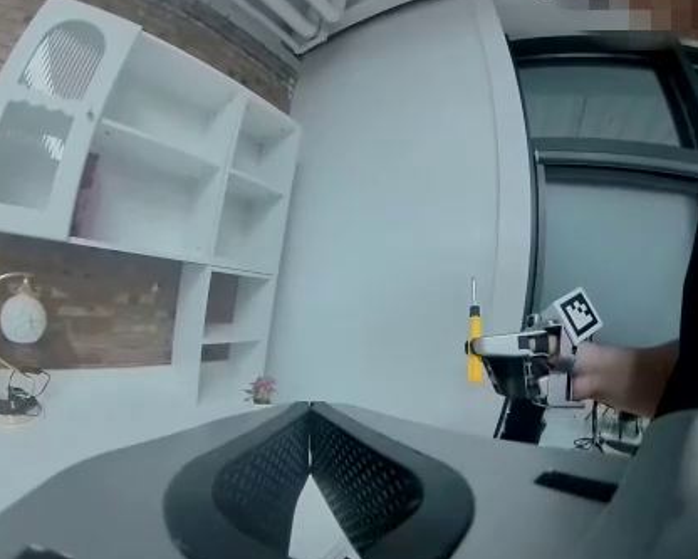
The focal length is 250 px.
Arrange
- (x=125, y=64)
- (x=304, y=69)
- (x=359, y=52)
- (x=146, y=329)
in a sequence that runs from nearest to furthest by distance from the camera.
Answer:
(x=125, y=64)
(x=146, y=329)
(x=359, y=52)
(x=304, y=69)

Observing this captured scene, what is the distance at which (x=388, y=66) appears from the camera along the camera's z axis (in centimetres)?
100.8

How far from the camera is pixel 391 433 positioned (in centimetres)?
8.2

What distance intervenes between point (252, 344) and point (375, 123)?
110.6 cm

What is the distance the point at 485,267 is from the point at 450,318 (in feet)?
0.638

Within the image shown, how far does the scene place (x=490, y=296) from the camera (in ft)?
2.489

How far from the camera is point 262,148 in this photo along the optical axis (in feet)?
3.598

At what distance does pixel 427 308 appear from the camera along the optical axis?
85.8 cm

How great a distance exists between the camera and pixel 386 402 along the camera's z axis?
35.08 inches

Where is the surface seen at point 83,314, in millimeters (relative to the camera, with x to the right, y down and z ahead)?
(-934, 135, 603)

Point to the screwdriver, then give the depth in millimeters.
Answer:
[475, 343], 349 millimeters

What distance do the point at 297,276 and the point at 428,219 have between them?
628 mm

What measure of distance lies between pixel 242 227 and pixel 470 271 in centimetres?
94.6

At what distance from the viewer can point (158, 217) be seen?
2.489 feet

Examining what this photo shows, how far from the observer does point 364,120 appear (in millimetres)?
1055

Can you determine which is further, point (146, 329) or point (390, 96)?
point (390, 96)

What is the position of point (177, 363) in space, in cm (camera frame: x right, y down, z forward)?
(-65.0, 33.3, 80.9)

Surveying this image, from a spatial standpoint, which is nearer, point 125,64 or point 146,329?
point 125,64
